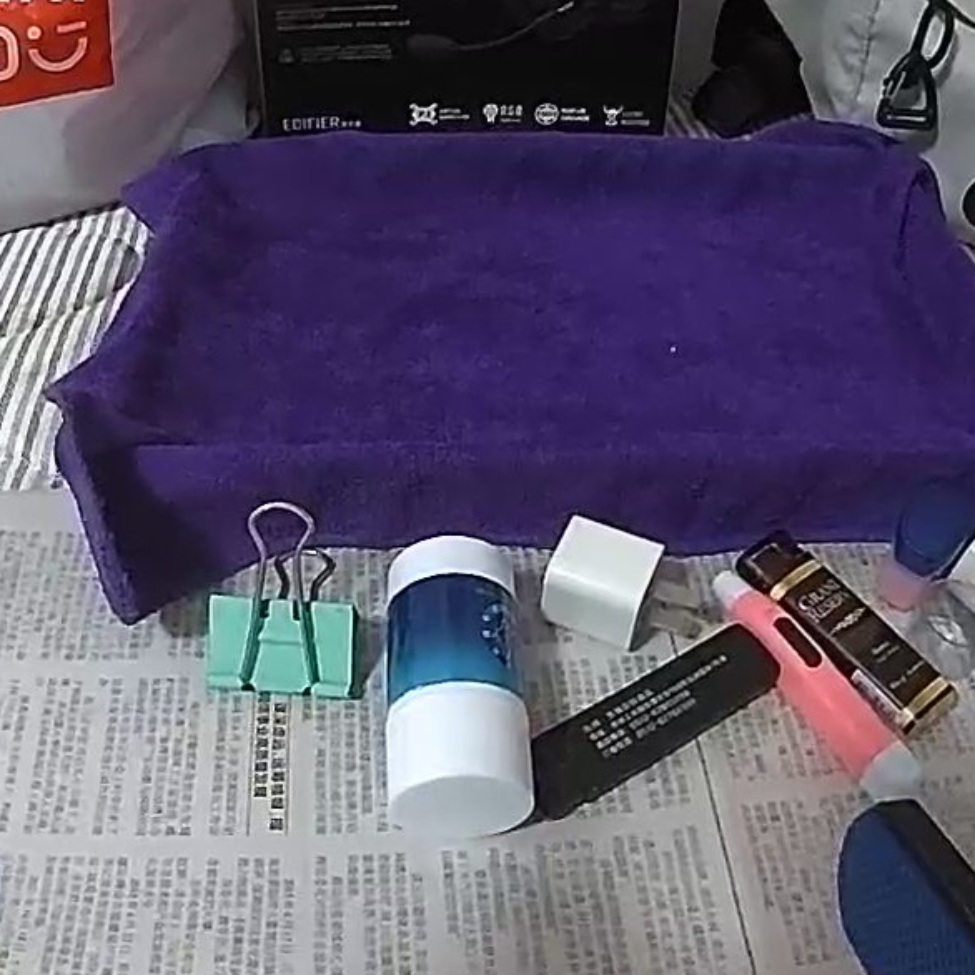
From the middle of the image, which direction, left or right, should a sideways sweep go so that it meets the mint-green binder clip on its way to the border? Left.
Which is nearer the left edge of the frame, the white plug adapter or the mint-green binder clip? The mint-green binder clip.
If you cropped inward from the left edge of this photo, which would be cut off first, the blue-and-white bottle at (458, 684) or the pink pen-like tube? The blue-and-white bottle.
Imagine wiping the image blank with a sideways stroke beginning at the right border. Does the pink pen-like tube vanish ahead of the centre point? Yes.
